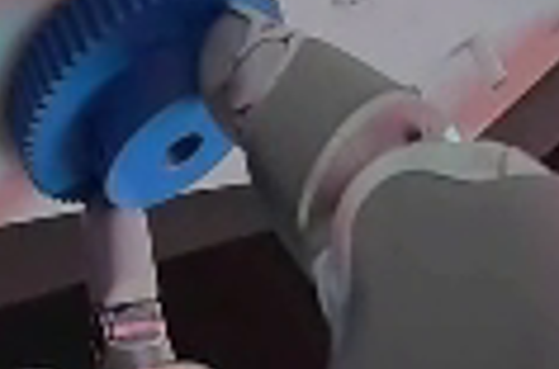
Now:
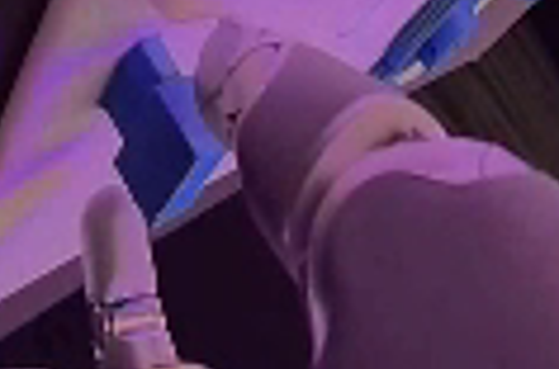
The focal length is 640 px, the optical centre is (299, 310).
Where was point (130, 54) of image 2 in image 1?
out of view
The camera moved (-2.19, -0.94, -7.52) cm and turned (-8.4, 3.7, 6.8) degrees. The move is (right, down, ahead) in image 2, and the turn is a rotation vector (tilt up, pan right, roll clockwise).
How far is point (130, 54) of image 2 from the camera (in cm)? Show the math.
Match in image 1: out of view, so can't triangulate
Depth by eye ≈ 11.9 cm
